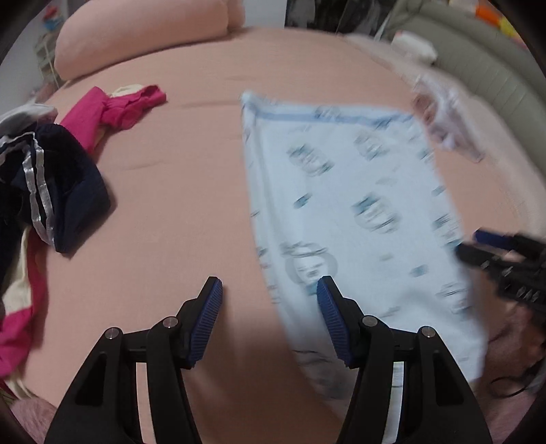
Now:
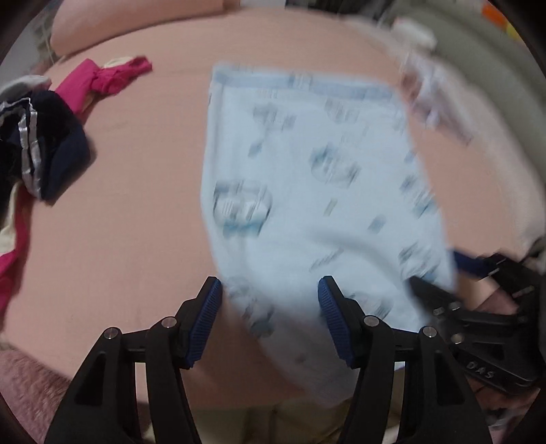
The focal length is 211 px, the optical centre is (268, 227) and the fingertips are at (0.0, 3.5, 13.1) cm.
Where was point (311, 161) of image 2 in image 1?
[352, 205]
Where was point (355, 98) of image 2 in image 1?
[379, 128]
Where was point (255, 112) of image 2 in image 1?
[288, 150]
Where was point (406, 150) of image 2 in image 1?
[435, 184]
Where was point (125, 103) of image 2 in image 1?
[141, 139]
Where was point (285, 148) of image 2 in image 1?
[325, 191]
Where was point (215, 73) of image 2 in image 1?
[245, 105]
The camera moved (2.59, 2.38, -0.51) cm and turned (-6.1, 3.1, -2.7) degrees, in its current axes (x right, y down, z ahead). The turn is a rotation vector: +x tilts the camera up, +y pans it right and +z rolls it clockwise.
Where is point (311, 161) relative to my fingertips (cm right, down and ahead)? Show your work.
In image 1: (352, 205)
Lens distortion: too large to triangulate
Estimated depth ≈ 17.1 cm
Right of the camera ≈ 3.7 cm
Down from the camera ≈ -5.6 cm
Offset = (right, down, depth) - fingertips = (3.7, -5.6, 17.1) - (0.0, 3.5, 13.1) = (3.7, -9.1, 4.0) cm
Would the fingertips close on that exact spot? no
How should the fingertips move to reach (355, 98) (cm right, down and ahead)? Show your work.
In image 1: (379, 128)
Lens distortion: too large to triangulate
Estimated depth ≈ 22.9 cm
Right of the camera ≈ 11.7 cm
Down from the camera ≈ -17.3 cm
Offset = (right, down, depth) - fingertips = (11.7, -17.3, 22.9) - (0.0, 3.5, 13.1) = (11.7, -20.8, 9.8) cm
Would the fingertips close on that exact spot? no
